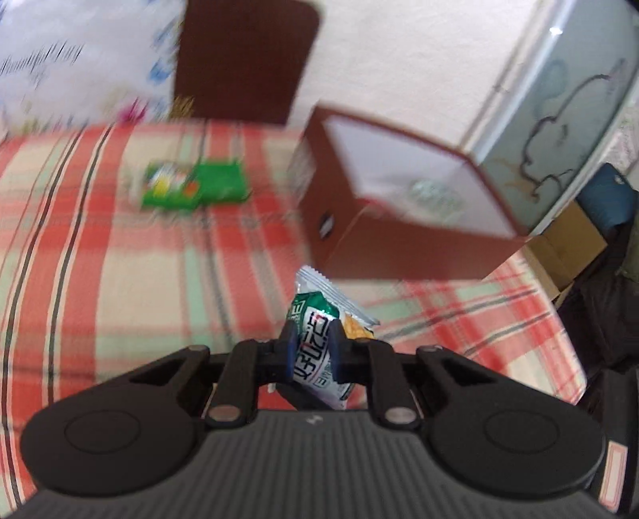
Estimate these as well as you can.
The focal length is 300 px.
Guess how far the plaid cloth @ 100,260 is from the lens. 8.8 inches
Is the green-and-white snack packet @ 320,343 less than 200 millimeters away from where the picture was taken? yes
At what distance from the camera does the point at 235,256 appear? 11.1 inches
